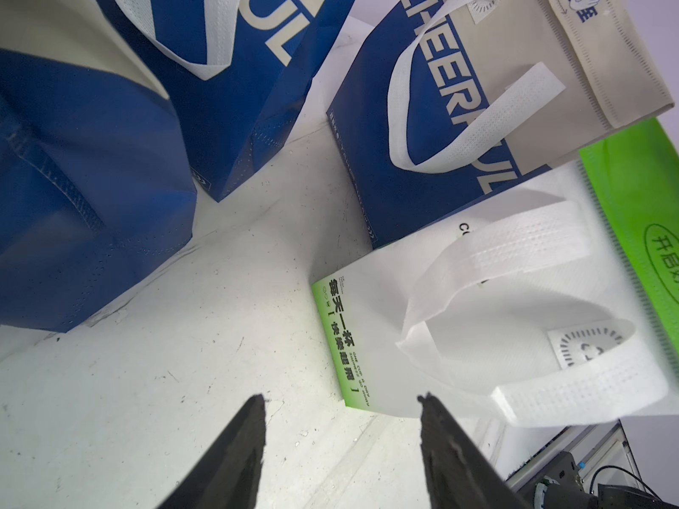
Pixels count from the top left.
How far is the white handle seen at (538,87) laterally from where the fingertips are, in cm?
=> 13.6 cm to the right
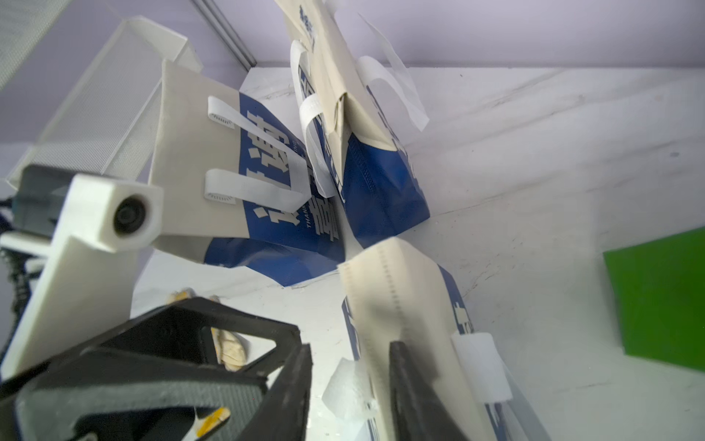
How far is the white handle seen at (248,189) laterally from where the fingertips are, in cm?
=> 10.3 cm to the left
